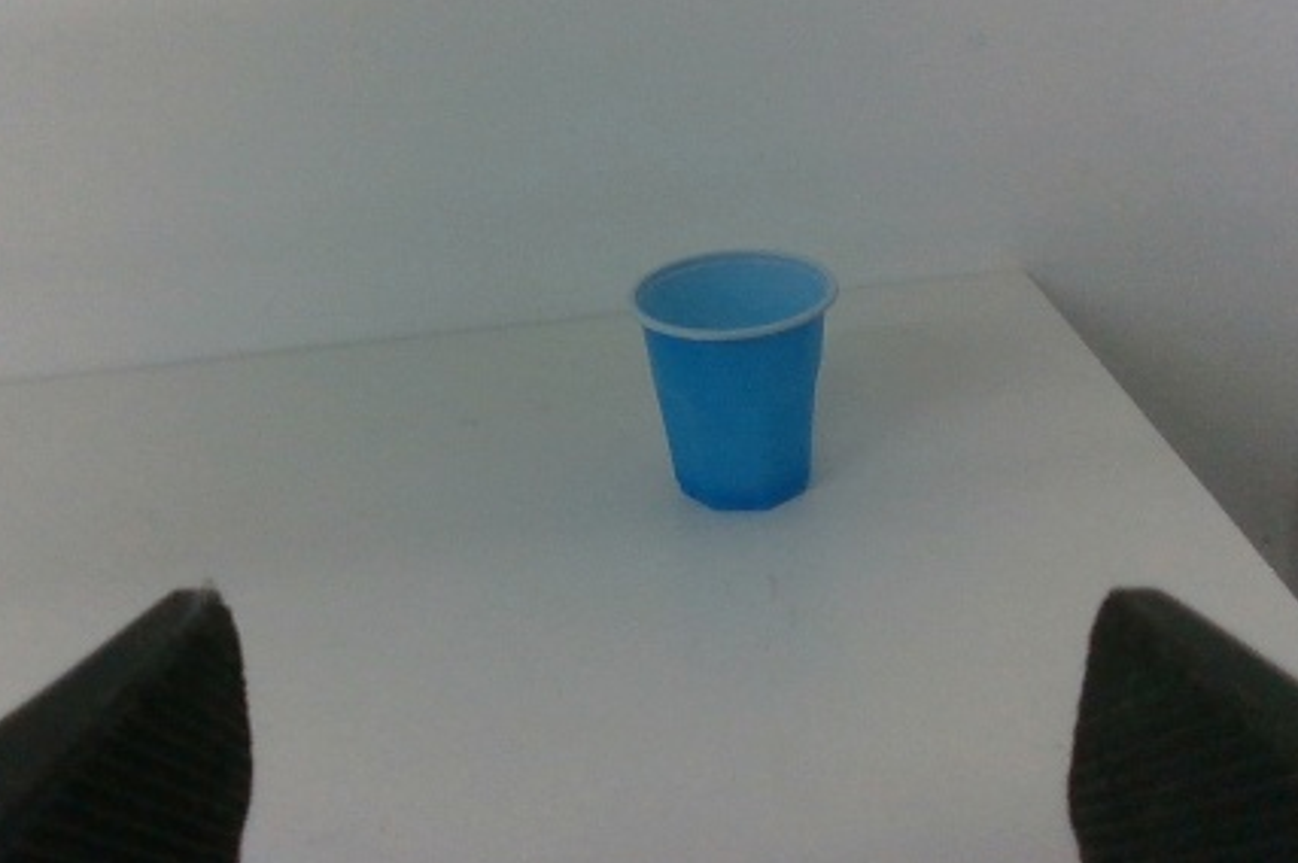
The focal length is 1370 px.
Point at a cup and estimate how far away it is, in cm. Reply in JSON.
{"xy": [721, 387], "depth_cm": 45.2}
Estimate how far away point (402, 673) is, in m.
0.42
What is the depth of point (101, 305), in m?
0.65
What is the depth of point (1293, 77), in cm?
61.6
